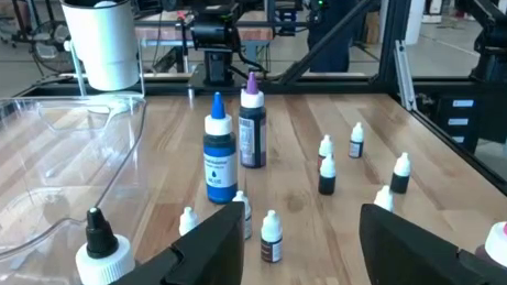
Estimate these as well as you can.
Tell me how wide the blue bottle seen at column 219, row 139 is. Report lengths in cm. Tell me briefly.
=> Looks like 3.3 cm.
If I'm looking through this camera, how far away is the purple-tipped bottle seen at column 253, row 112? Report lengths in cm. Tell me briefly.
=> 43.5 cm.
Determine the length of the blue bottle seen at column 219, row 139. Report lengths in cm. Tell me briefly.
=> It's 11.6 cm long.
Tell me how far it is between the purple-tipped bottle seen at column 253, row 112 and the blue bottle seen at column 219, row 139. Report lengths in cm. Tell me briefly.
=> 8.7 cm
